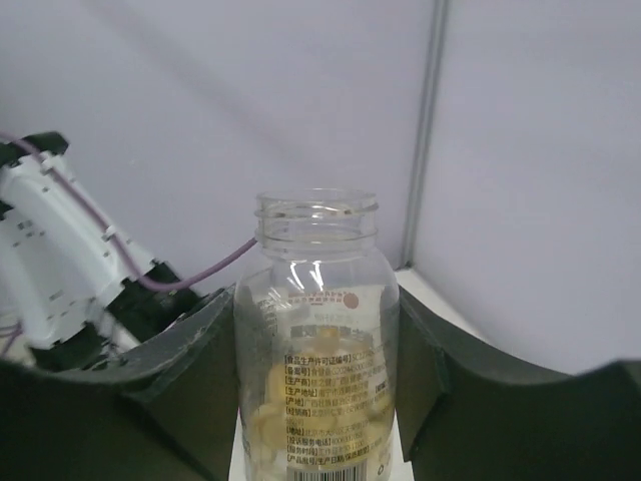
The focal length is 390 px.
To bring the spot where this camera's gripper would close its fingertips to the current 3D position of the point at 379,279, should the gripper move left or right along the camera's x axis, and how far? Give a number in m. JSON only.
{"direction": "right", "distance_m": 0.018}

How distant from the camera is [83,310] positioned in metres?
0.557

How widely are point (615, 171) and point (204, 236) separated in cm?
78.0

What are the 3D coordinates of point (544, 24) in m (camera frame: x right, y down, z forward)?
(0.359, -0.353, 0.623)

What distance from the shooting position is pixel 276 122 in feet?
2.754

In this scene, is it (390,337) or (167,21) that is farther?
(167,21)

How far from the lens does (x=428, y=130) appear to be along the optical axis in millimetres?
953

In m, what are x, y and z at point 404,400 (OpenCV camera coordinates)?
(0.024, 0.046, 0.114)

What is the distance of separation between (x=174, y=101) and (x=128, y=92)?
81 millimetres

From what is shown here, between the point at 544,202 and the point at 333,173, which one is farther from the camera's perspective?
the point at 333,173

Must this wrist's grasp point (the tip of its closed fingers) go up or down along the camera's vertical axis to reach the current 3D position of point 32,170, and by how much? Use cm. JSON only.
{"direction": "up", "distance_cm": 9.5}

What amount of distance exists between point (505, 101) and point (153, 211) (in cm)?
74.3

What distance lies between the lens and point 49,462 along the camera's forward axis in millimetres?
44

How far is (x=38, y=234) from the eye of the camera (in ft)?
1.606

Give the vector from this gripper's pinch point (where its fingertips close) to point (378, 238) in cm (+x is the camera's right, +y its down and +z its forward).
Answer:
(15.4, -2.9, 91.2)

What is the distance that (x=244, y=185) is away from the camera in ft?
2.888

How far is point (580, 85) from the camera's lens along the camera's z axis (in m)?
0.580

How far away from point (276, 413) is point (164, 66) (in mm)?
772

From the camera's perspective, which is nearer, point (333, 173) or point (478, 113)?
point (478, 113)

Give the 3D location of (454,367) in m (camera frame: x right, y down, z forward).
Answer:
(0.025, 0.023, 0.072)

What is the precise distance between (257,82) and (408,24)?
346 millimetres

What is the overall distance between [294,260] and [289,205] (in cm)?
1.5

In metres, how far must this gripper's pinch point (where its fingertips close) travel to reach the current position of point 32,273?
0.503

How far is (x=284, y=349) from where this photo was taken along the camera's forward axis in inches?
4.10

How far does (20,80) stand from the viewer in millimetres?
663

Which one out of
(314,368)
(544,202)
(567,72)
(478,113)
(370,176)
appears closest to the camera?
(314,368)

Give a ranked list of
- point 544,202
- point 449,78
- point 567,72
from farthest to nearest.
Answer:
point 449,78
point 544,202
point 567,72
